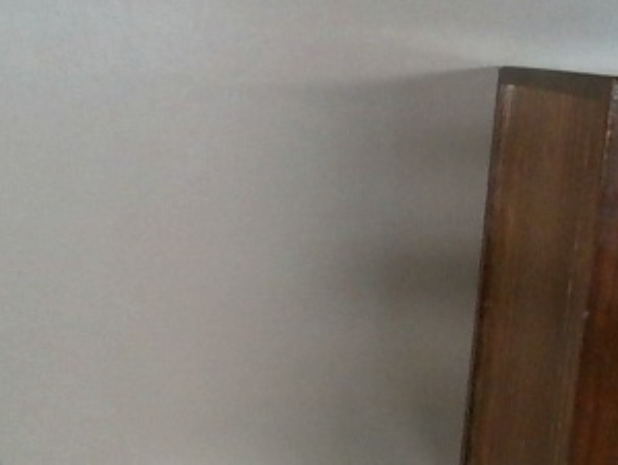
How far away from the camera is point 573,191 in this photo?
412 millimetres

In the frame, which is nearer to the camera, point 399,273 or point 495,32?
point 495,32

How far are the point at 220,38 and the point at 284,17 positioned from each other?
0.05 metres

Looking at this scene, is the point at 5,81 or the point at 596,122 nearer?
the point at 596,122

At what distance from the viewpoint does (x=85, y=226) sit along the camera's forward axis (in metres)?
0.59

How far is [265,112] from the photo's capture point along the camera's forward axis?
0.57 meters

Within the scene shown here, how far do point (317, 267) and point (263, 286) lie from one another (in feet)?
0.14

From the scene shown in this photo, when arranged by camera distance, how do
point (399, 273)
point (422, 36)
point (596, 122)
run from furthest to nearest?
1. point (399, 273)
2. point (422, 36)
3. point (596, 122)

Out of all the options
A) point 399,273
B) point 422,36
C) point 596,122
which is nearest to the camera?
point 596,122

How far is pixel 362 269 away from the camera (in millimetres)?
602

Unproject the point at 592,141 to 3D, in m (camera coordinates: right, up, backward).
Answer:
(0.137, 0.044, -0.389)

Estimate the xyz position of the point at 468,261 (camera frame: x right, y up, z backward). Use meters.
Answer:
(0.118, -0.021, -0.602)

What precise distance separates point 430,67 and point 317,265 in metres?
0.17

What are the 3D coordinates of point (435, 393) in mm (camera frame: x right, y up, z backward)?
(97, -124, -625)

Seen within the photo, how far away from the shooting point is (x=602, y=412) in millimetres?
400

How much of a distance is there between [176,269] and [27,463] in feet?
0.66

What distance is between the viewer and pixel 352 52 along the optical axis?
56.5 cm

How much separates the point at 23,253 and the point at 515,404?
0.36 metres

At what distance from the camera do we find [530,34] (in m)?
0.56

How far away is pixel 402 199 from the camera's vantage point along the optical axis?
0.59m

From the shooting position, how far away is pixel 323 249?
1.960 feet

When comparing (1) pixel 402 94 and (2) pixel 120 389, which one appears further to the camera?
(2) pixel 120 389

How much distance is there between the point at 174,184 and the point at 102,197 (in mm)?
54
